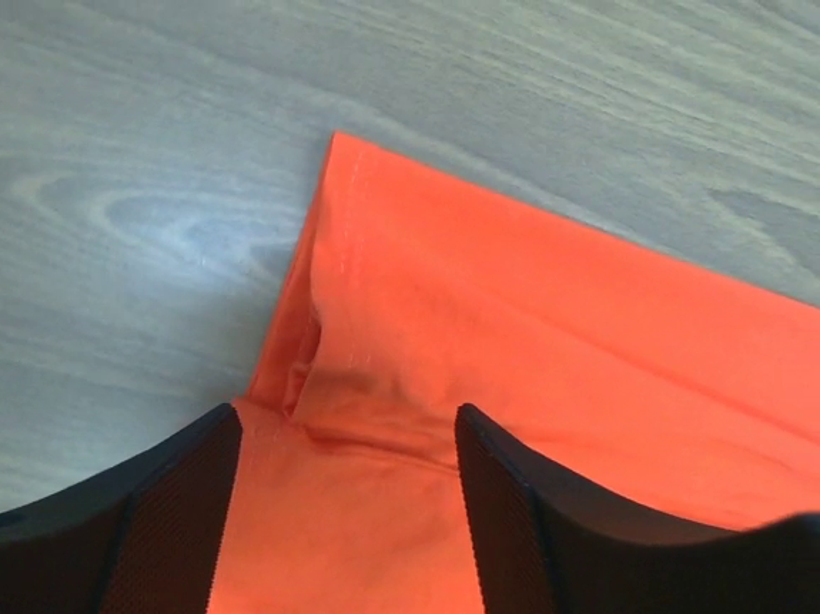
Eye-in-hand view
What's the forward offset of the orange t-shirt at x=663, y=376 from the fingertips along the tool axis? Roughly is fine.
5 centimetres.
Need the left-right offset of the orange t-shirt wrt the fingertips. Roughly is fine.
13 centimetres right.
